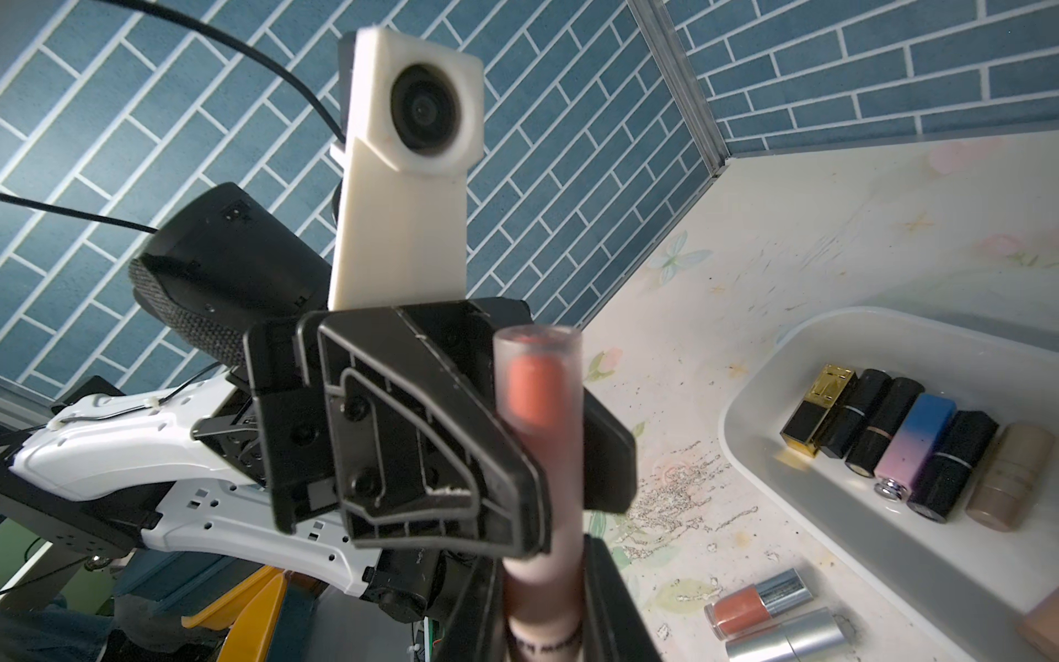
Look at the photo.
Measure longest side of the pink lip-gloss tube at <910, 449>. Report lengths in millimetres. No need to be exact. Leave out the unit.
Answer:
81
What is the depth value of the pink lip-gloss tube at <910, 449>? Report lengths in millimetres. No need to be exact. Leave out the unit.
Answer:
270
Estimate the distance between the camera and the orange gloss tube at <546, 626>. Report lengths in millimetres. No need to be exact. Leave out the unit.
Answer:
70
Distance, the pink lip-gloss tube at <910, 449> to the orange gloss tube at <546, 626>? Report lengths in millimetres. No need to be exact. Leave out the unit.
Answer:
337
